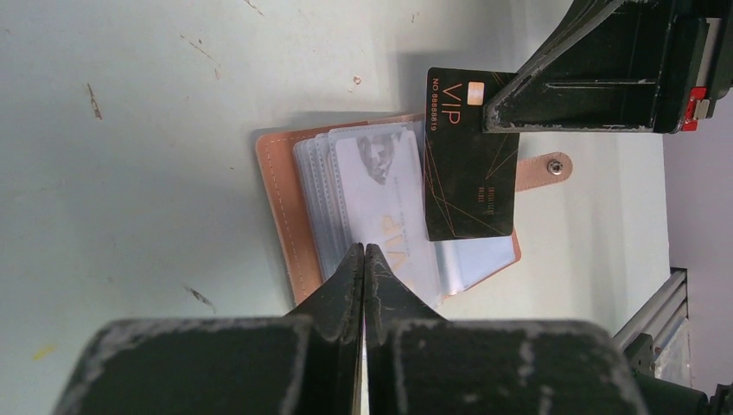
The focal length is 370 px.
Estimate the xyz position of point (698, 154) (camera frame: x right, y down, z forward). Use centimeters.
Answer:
(47.4, -7.8, 52.8)

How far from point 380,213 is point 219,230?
67mm

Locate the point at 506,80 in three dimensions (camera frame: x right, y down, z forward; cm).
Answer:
(7.0, -6.5, 18.8)

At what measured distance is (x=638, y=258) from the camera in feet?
1.43

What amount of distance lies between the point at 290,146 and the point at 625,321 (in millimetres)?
432

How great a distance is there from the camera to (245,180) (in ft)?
0.47

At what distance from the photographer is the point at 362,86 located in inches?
7.07

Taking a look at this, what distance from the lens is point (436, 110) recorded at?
0.602 ft

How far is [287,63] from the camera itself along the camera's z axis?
15.5 centimetres

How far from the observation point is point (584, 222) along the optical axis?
340mm

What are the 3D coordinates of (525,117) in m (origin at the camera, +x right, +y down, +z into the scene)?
(0.079, -0.046, 0.186)

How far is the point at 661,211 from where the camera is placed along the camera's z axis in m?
0.50

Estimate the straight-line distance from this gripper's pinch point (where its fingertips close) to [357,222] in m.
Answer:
0.01

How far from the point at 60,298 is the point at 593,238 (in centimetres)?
39.2

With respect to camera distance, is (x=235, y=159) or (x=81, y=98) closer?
(x=81, y=98)

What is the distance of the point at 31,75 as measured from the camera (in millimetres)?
105

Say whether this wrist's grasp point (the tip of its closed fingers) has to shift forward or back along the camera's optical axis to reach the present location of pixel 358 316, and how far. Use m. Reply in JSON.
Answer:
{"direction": "back", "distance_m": 0.064}

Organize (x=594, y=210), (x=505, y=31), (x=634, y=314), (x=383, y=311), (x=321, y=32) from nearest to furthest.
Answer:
(x=383, y=311), (x=321, y=32), (x=505, y=31), (x=594, y=210), (x=634, y=314)

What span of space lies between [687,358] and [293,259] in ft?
2.31

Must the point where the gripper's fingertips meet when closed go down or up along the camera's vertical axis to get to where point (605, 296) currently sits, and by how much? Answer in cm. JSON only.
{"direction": "down", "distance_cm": 7.1}

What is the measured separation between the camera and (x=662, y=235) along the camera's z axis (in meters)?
0.50

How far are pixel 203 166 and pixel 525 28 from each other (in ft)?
0.84

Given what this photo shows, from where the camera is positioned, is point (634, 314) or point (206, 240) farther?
point (634, 314)

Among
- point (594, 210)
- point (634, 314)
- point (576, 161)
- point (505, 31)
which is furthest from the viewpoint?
point (634, 314)

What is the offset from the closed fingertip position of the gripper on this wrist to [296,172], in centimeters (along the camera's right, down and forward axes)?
(-2.8, -3.3, 0.2)

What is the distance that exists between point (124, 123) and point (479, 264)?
181 millimetres
